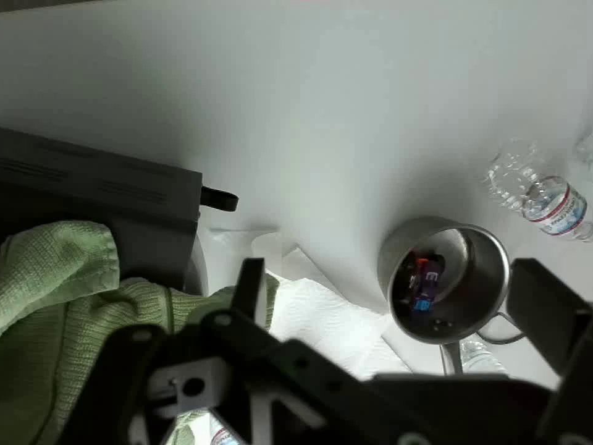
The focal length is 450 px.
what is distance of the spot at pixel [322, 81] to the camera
51.7 cm.
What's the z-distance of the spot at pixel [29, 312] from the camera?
28.6 cm.
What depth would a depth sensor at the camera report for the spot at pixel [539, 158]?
59.4 cm.
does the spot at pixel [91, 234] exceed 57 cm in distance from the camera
Nope.
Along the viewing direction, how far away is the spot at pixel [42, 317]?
31.0 cm.
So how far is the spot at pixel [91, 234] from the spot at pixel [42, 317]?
6.8 cm.
